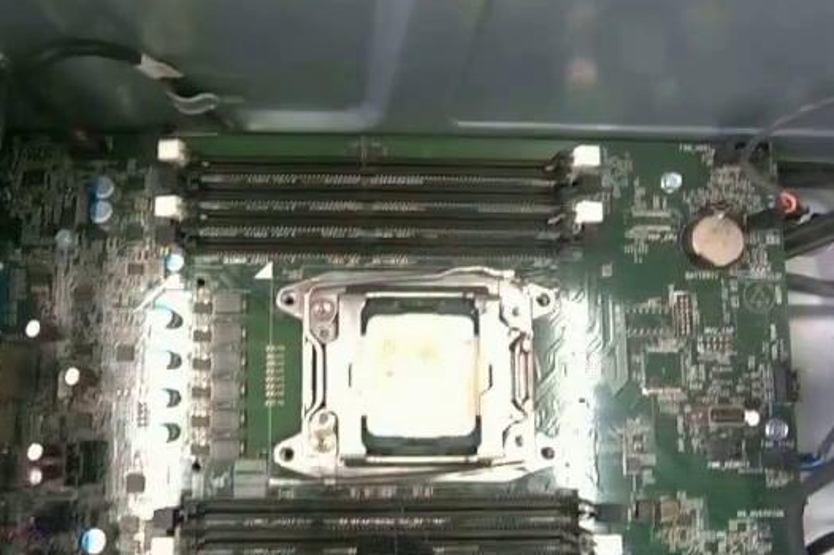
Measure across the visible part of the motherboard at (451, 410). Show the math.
Physical size ≈ 28.8 cm
Endpoints: (16, 414), (791, 408)
Size in the image = √((791 − 16)² + (414 − 408)²) = 775 px
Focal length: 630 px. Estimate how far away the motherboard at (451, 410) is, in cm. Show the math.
Distance = focal length × physical size / size in the image = 630 × 28.8 / 775 = 23.4 cm
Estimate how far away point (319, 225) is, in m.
0.235
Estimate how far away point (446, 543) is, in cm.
22.4
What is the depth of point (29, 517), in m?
0.220
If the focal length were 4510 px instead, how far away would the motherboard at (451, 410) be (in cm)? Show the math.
Distance = focal length × physical size / size in the image = 4510 × 28.8 / 775 = 167.6 cm
